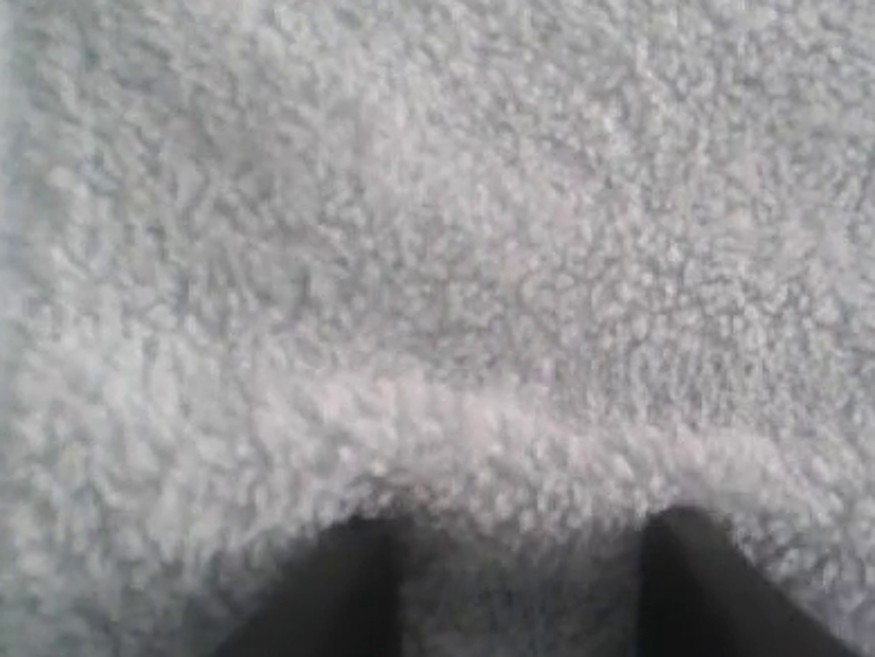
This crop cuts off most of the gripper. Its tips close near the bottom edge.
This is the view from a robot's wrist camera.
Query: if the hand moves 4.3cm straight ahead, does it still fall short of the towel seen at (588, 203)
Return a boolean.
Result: false
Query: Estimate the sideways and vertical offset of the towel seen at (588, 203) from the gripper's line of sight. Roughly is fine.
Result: right 1cm and up 4cm
